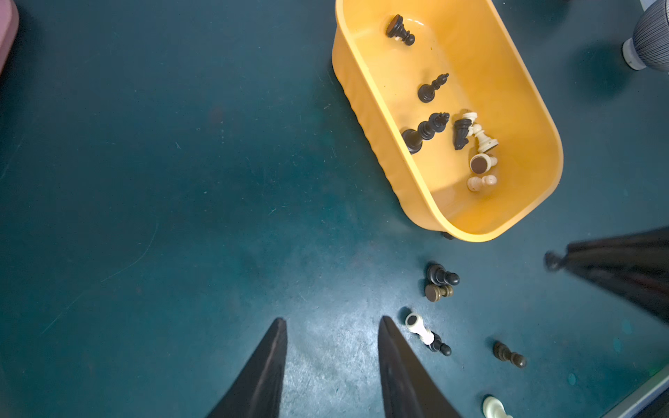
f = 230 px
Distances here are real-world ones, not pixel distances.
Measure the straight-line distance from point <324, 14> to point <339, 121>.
approx. 117 millimetres
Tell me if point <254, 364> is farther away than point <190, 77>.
nope
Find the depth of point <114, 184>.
approx. 192 millimetres
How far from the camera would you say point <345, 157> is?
approx. 242 millimetres
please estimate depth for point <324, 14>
approx. 259 millimetres
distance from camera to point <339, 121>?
approx. 246 millimetres
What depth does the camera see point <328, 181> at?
approx. 235 millimetres
